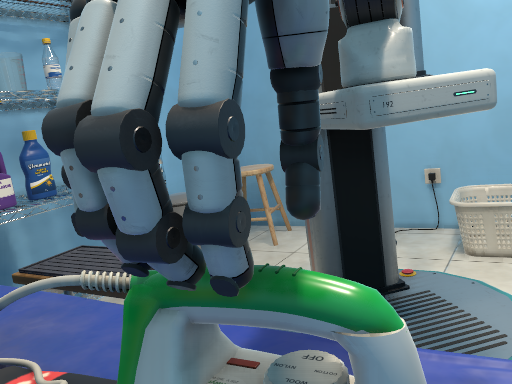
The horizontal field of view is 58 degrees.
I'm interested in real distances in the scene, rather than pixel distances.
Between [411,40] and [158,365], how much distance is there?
826 mm

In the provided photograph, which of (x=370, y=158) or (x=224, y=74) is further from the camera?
(x=370, y=158)

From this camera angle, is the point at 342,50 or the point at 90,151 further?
the point at 342,50

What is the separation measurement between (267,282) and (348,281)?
0.138 ft

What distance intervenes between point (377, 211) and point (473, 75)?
16.88 inches

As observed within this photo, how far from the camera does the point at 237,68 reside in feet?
0.566

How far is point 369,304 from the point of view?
0.727 ft

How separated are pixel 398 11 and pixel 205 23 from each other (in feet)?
2.729

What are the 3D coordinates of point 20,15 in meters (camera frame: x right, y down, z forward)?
(-1.053, -0.789, 2.060)

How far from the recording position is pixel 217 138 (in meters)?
0.162

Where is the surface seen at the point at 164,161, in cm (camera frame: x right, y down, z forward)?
(-56.1, -18.7, 282.8)

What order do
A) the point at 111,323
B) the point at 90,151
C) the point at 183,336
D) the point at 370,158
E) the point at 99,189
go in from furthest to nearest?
the point at 370,158, the point at 111,323, the point at 183,336, the point at 99,189, the point at 90,151

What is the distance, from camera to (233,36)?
0.172 meters

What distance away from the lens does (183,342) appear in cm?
27.4

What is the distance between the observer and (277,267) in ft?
0.827

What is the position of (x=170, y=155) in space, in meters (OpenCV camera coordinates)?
(-0.533, -0.228, 2.874)

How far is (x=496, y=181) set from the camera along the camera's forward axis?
2.373 metres

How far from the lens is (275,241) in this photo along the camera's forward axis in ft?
8.788

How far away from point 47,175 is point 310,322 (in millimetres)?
1793

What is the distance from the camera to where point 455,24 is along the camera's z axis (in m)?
2.314

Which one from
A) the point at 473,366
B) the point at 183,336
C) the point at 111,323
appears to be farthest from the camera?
the point at 111,323

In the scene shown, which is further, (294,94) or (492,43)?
(492,43)

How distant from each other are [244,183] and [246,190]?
5.7cm
